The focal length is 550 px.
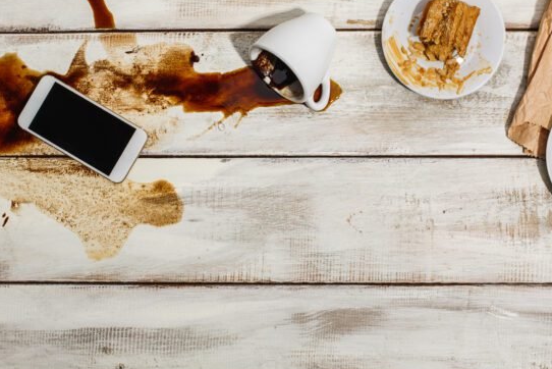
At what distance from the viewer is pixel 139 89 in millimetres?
972

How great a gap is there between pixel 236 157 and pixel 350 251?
253 millimetres

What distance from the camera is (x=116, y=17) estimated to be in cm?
99

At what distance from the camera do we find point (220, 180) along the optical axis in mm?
956

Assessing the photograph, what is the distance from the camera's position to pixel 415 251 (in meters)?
0.93

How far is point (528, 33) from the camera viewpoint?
0.92 m

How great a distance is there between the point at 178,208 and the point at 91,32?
344 mm

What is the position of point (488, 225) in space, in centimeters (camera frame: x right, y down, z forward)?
(36, 7, 91)

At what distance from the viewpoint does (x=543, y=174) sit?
90cm

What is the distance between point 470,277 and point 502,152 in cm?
22

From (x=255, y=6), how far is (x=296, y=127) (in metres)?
0.22

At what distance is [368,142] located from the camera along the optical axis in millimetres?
933

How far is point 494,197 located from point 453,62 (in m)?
0.24

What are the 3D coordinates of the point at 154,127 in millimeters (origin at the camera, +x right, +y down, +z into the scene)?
(-209, -97, 966)

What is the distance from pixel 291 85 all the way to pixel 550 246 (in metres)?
0.51

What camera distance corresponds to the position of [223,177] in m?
0.96

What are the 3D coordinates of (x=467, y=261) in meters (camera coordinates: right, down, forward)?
(0.33, 0.13, 0.92)

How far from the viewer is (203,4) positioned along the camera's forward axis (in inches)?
38.3
